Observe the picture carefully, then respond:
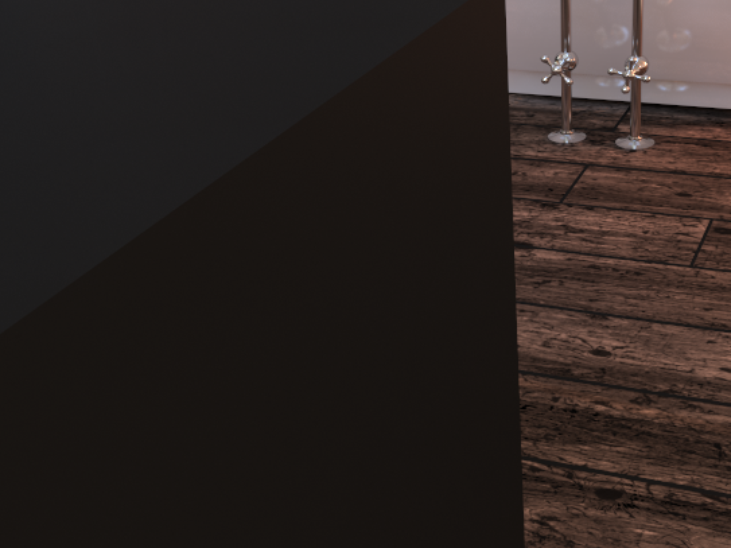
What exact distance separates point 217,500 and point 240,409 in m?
0.04

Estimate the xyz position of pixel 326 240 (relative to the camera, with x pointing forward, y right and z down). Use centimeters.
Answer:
(64, -2, -2)

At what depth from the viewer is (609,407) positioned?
5.64 feet

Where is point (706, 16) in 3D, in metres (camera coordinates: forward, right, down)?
(2.53, 0.74, -0.56)

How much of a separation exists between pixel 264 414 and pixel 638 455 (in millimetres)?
1108

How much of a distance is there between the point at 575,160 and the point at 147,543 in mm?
2134

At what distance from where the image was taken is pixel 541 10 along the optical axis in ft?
8.82

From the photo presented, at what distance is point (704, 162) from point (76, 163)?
6.97ft

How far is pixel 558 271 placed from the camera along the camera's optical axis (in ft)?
6.91

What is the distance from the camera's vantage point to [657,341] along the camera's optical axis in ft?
6.12

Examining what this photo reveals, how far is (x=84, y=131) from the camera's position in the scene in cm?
60

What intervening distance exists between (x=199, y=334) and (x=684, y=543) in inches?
42.2

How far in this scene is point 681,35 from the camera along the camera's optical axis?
102 inches

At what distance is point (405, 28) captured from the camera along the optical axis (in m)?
0.73

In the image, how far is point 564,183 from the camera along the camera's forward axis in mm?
2450

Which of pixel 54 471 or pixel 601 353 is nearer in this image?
pixel 54 471

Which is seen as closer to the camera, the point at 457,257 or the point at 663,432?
the point at 457,257

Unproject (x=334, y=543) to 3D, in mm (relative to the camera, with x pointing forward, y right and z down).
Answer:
(714, -18, 159)

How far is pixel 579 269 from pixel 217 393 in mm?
1609

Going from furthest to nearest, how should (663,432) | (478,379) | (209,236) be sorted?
(663,432) → (478,379) → (209,236)

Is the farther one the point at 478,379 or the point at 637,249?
the point at 637,249

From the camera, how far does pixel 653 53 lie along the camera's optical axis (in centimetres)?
266

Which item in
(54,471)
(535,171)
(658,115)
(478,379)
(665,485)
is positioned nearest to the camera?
(54,471)
